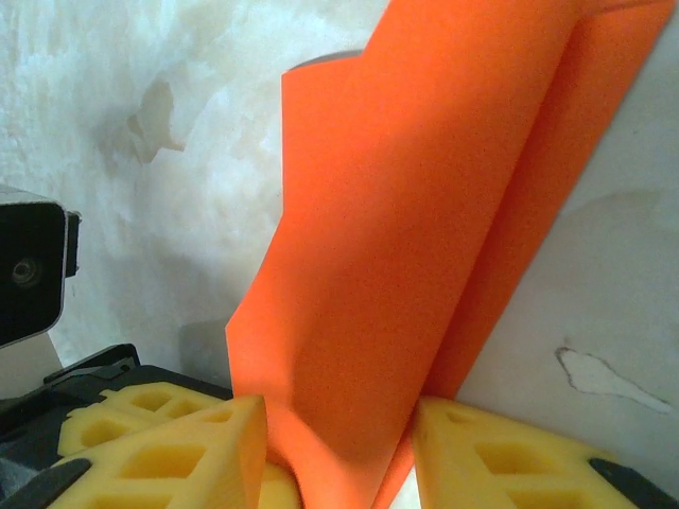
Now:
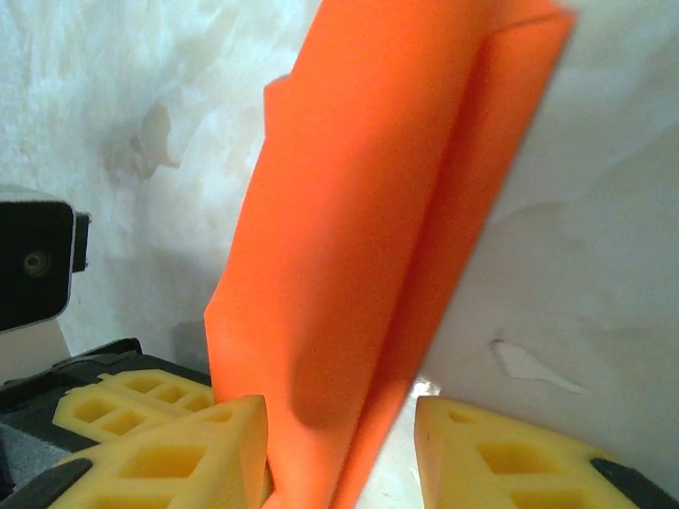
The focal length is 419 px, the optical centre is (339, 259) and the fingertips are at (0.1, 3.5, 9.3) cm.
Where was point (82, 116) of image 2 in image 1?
[74, 95]
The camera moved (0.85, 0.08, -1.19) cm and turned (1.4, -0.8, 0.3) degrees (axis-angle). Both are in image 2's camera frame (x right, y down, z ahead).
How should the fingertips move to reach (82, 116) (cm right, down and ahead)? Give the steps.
Same point in image 1: (74, 95)
Lens distortion: small
With the camera's turn undone = (74, 95) rotated by (-1.4, 0.8, -0.3) degrees = (84, 109)
Parallax in y = 109 - 116 = -7 px, too small to triangulate
Estimated depth ≈ 22.3 cm
Right of the camera ≈ -13.9 cm
Down from the camera ≈ -7.7 cm
From the fingertips = (right, down, depth) - fingertips = (-13.9, -7.7, 22.3) - (0.1, 3.5, 9.3) = (-14.0, -11.2, 13.0) cm
Is that point where the fingertips would close? no
